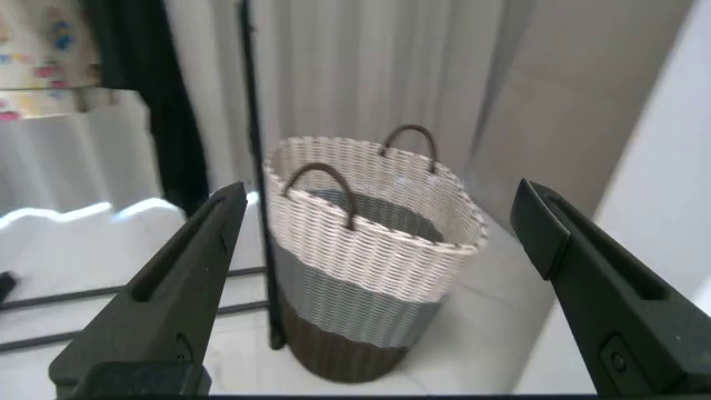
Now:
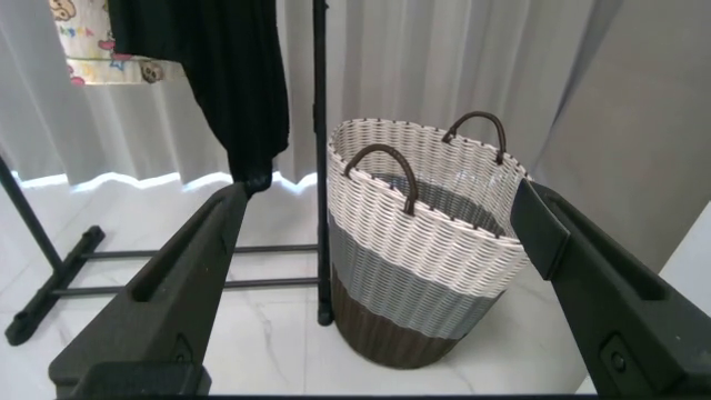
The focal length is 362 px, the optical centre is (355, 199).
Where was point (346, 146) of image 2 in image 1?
[283, 164]
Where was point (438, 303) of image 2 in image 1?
[386, 314]
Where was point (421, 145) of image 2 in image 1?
[358, 159]
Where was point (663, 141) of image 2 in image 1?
[572, 142]
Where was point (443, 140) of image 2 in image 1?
[379, 153]
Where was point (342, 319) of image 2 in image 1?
[294, 341]
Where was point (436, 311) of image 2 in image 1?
[385, 321]
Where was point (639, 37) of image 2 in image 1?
[543, 51]
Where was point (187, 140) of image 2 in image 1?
[113, 168]
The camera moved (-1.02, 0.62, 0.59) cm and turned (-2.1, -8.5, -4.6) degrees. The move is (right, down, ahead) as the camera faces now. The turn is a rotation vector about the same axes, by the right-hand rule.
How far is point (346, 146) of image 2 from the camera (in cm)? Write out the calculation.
Same point in image 1: (283, 164)
Lens distortion: small
Corrected for the turn = (283, 164) rotated by (2.1, 8.5, 4.6) degrees = (341, 148)
Disparity in x = 341 − 346 = -5 px, too small to triangulate
Depth by eye ≈ 91.2 cm
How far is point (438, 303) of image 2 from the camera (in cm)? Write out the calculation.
Same point in image 1: (386, 314)
Lens distortion: small
Corrected for the turn = (386, 314) rotated by (2.1, 8.5, 4.6) degrees = (431, 306)
Disparity in x = 431 − 438 = -7 px, too small to triangulate
Depth by eye ≈ 67.2 cm
